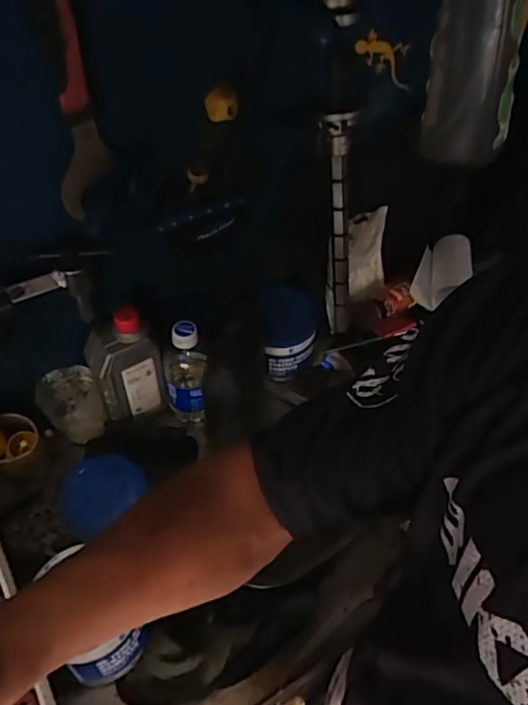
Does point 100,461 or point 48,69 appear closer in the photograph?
point 48,69

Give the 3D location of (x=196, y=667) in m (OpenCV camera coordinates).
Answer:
(-0.066, 0.306, 0.542)

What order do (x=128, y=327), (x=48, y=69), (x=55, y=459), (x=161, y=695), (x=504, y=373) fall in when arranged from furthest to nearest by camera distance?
(x=55, y=459)
(x=128, y=327)
(x=161, y=695)
(x=48, y=69)
(x=504, y=373)

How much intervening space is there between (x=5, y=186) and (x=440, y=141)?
0.38 m

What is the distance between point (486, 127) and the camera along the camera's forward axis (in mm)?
393

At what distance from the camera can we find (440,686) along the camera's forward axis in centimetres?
33.6

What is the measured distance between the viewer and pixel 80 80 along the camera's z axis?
485mm

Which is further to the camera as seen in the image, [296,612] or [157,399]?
[157,399]

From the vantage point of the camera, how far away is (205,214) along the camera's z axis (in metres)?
0.60

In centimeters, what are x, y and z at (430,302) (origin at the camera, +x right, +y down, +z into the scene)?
(23.3, -6.9, 78.2)

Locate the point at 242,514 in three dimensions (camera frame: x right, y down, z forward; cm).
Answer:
(-1.4, 10.7, 36.9)

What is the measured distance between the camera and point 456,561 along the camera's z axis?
1.000ft

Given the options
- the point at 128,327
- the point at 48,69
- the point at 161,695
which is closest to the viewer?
the point at 48,69

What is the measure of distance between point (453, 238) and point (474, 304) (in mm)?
540

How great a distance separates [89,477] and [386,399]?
1.449 ft

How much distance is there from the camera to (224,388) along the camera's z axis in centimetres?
62.8

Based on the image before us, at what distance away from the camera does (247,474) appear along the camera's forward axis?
0.38 metres

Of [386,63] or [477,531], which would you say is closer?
[477,531]

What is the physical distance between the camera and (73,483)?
25.94 inches

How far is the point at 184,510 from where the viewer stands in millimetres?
342

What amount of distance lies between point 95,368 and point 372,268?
1.339 ft

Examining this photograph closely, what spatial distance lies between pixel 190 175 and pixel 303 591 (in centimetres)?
44.5

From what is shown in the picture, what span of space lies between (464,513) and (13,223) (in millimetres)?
470
